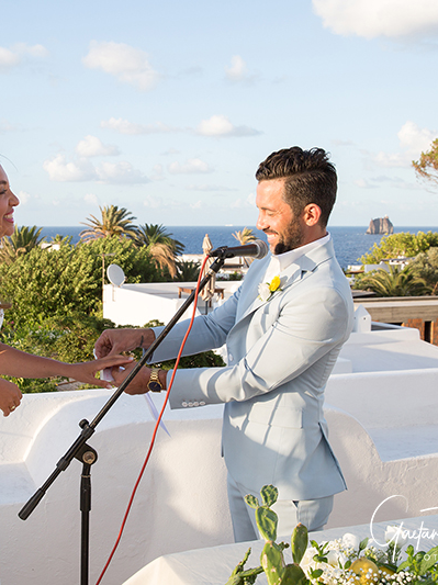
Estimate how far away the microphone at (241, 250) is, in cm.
199.0
